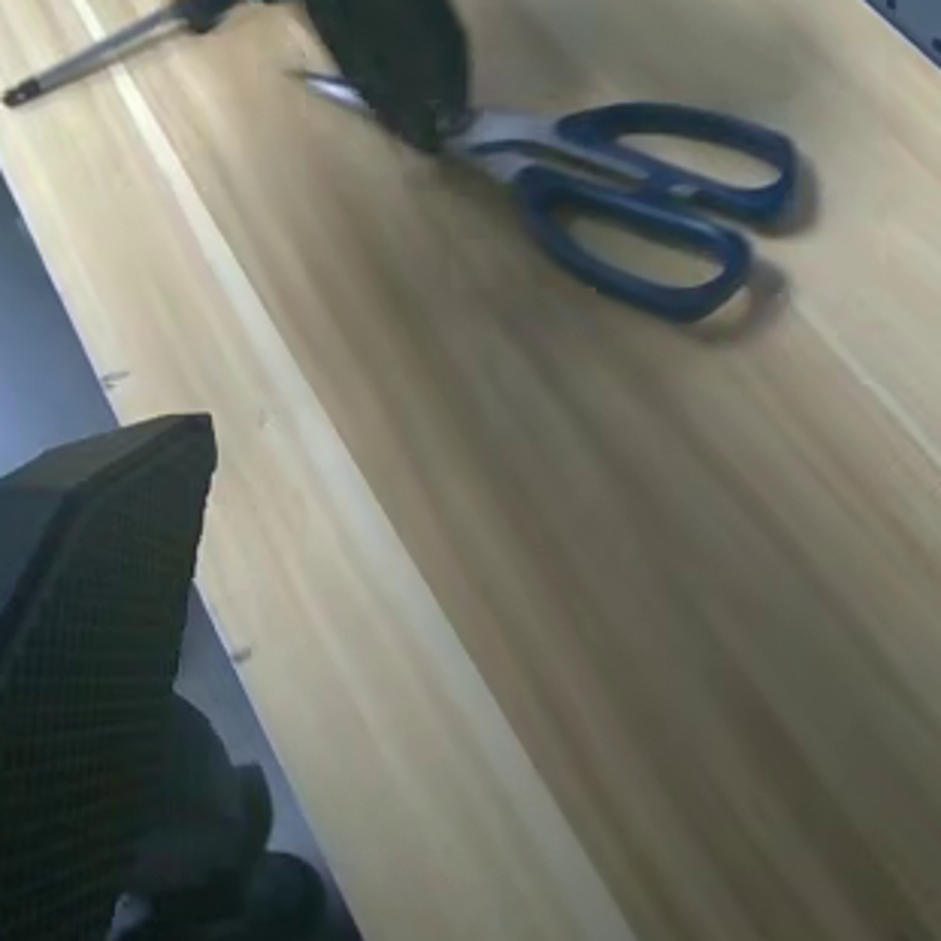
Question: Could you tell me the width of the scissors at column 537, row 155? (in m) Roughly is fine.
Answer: Around 0.10 meters.

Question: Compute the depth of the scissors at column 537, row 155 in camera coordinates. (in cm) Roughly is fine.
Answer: Around 40 centimeters.

